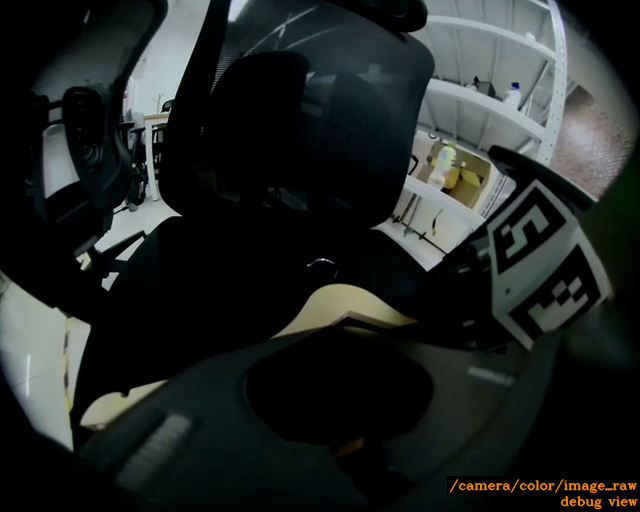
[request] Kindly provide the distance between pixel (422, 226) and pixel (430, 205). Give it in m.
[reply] Between pixel (422, 226) and pixel (430, 205), the distance is 0.29 m.
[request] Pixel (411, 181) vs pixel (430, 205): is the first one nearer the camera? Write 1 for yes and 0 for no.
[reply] 1
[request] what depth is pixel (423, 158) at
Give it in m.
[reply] The depth at pixel (423, 158) is 1.34 m.
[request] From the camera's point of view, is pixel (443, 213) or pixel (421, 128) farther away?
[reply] Of pixel (421, 128) and pixel (443, 213), the one with the larger depth is pixel (443, 213).
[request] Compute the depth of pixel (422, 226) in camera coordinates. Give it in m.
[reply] Pixel (422, 226) has a depth from the camera of 1.72 m.
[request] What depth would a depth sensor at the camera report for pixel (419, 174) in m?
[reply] From where the picture was taken, pixel (419, 174) is about 0.58 m away.
